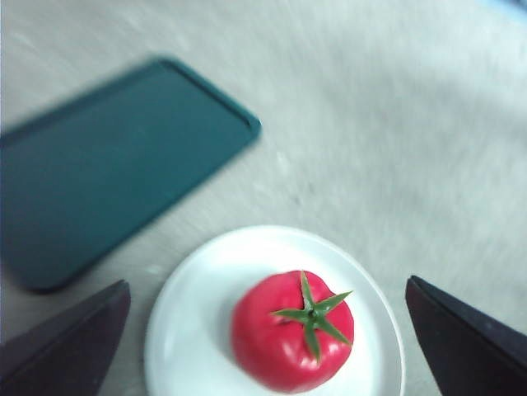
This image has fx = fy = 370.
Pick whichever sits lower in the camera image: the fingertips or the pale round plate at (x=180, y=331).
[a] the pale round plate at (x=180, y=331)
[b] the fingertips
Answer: [a]
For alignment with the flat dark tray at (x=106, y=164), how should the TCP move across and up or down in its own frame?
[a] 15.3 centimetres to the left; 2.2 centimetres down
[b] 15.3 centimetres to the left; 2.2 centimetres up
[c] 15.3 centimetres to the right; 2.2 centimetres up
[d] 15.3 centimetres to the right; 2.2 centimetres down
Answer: [a]
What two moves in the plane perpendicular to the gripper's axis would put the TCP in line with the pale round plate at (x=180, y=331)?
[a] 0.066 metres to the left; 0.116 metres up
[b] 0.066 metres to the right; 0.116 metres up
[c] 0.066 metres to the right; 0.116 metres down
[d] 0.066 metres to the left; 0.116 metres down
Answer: [d]
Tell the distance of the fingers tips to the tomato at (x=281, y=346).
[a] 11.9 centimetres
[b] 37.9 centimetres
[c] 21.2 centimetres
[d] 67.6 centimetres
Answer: [a]
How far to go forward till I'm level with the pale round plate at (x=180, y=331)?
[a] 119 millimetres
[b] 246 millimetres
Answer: [a]
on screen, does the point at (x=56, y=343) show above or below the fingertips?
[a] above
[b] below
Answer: [b]
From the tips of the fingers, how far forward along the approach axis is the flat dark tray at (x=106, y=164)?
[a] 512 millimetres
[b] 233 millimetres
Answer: [b]
